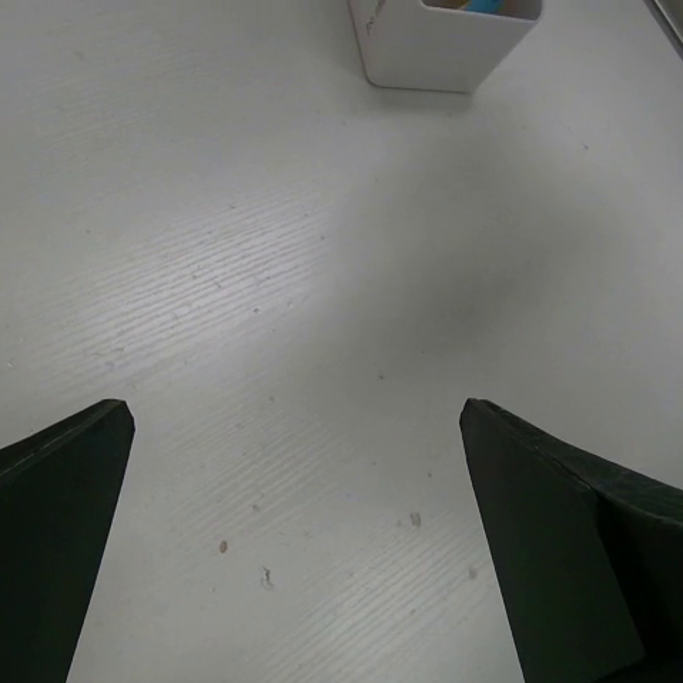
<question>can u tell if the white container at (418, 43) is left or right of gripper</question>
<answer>right</answer>
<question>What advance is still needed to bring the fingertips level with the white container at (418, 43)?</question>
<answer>28.4 centimeters</answer>
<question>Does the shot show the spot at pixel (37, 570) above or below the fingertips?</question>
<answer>below</answer>
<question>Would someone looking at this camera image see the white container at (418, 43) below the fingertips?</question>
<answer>no</answer>
